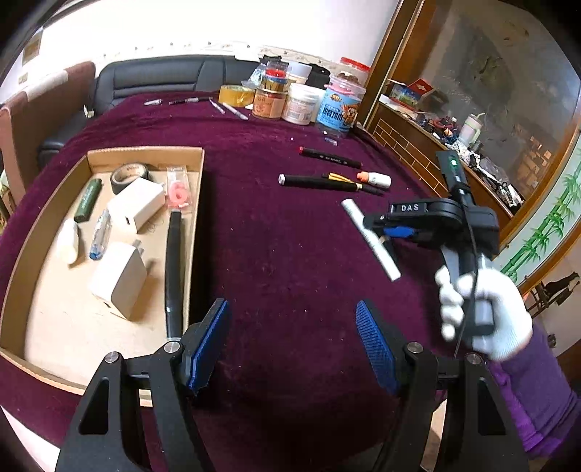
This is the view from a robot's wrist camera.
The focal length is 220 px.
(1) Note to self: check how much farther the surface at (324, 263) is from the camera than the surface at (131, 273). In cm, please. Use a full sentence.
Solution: Relative to the camera, the surface at (324, 263) is deeper than the surface at (131, 273) by 10.7 cm.
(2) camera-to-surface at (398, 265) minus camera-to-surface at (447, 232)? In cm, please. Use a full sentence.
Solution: Taking the surface at (447, 232) as the reference, the surface at (398, 265) is farther away by 9.8 cm.
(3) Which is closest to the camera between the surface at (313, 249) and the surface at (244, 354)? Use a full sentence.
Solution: Comparing the surface at (313, 249) and the surface at (244, 354), the smaller distance from the camera belongs to the surface at (244, 354).
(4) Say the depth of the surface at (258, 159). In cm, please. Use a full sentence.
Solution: From the lens, the surface at (258, 159) is about 35.9 cm away.
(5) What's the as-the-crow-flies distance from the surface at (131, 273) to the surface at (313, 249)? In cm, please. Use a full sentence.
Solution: The actual distance between the surface at (131, 273) and the surface at (313, 249) is close to 19.3 cm.
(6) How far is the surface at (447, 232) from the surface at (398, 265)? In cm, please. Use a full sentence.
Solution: Going straight from the surface at (447, 232) to the surface at (398, 265) covers 10.7 cm.
